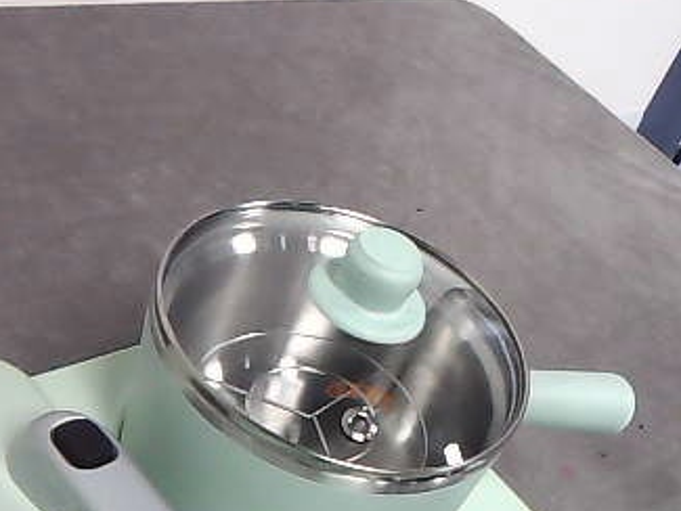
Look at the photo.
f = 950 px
Prompt: How long is the lid at (327, 336) at its longest point (inches)? Just the number.
Response: 6.0

Prompt: The lid at (327, 336) is how far from the camera (inches)? Just the number.
Response: 14.7

Prompt: Estimate the distance from the camera to the pot. In inches, please. Just the number.
Response: 14.7

